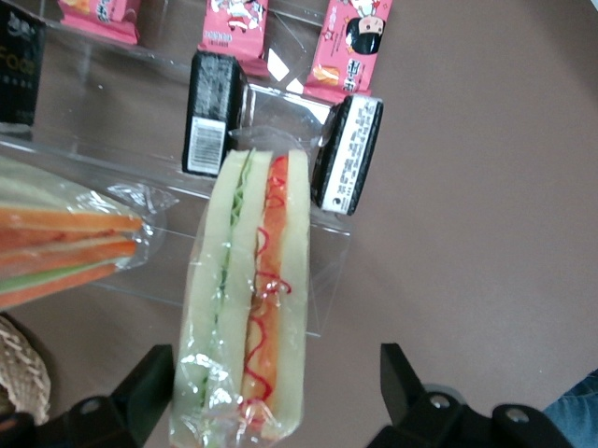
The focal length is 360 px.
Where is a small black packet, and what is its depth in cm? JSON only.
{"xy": [351, 128], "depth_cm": 22.0}
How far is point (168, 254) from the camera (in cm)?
37.4
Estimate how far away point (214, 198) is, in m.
0.187
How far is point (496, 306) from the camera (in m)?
0.406
